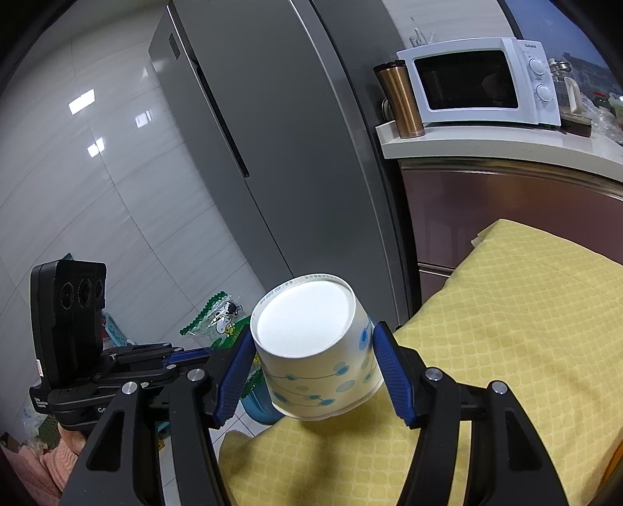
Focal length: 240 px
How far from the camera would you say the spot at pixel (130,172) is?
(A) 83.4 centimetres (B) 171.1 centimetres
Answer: (A)
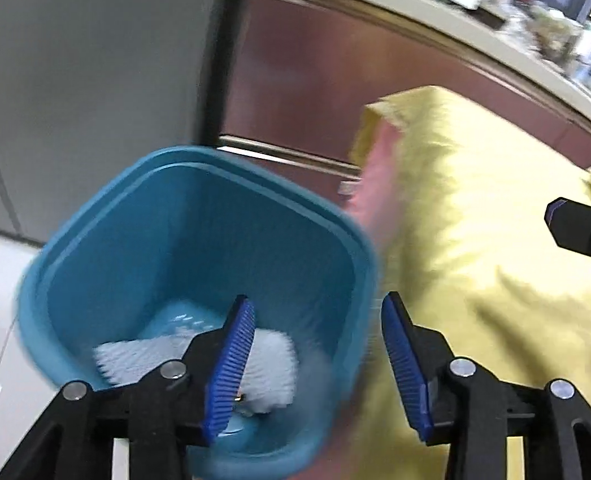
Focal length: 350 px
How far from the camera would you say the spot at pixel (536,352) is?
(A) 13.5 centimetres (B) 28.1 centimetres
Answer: (A)
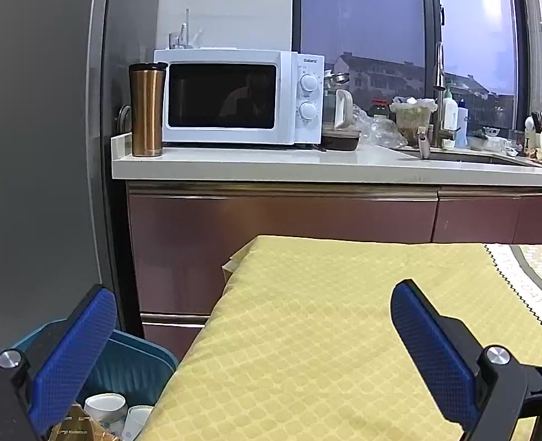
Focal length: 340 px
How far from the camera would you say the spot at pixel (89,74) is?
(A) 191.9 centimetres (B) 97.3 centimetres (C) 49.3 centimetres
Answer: (C)
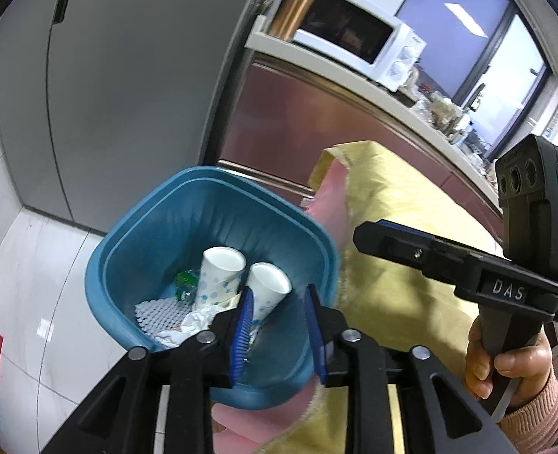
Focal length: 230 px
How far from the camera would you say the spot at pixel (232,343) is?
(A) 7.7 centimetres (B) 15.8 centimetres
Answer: (A)
